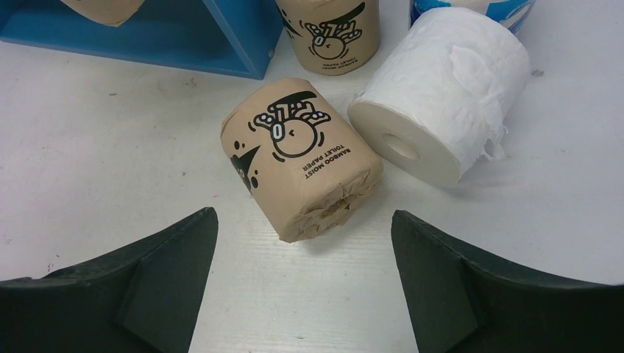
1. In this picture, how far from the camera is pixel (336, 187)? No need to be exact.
Pixel (336, 187) sits about 23 centimeters away.
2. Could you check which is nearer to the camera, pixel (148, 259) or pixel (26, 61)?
It's pixel (148, 259).
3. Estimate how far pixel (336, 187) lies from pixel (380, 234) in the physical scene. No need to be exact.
I'd say 10 centimeters.
